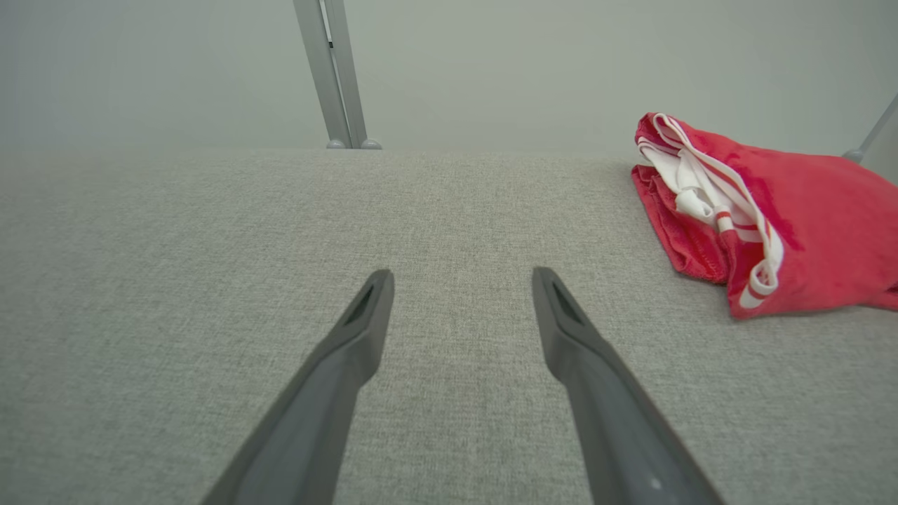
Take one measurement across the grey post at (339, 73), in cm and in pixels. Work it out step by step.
Real size: about 7.5 cm
Endpoints: (313, 79), (354, 70)
Size in the image = sqrt((354 - 313)^2 + (79 - 70)^2) = 42 px
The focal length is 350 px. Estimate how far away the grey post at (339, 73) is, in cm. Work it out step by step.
Distance = focal length * real size / size in the image = 350 * 7.5 / 42 = 62.5 cm
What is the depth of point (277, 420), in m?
0.060
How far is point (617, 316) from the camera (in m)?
0.169
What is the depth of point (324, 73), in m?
0.589
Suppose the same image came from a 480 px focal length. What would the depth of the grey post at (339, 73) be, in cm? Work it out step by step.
Distance = focal length * real size / size in the image = 480 * 7.5 / 42 = 85.7 cm
